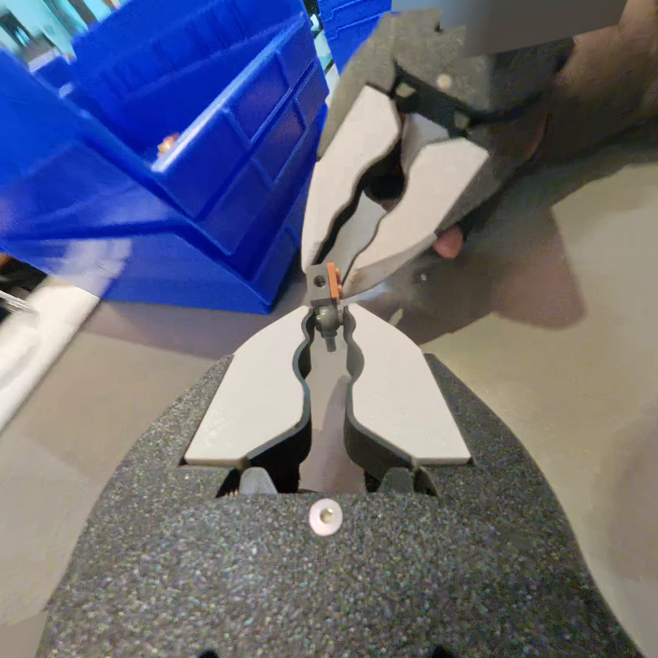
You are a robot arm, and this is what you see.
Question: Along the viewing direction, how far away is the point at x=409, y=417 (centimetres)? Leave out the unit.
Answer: 7.3

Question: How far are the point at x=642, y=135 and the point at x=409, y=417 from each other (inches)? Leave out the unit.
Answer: 11.8

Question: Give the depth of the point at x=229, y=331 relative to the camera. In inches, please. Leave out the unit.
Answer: 9.6

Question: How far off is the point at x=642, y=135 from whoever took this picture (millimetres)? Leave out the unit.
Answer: 204

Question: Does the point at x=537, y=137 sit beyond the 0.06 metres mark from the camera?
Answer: Yes.

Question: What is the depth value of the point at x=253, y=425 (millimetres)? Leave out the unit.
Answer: 71

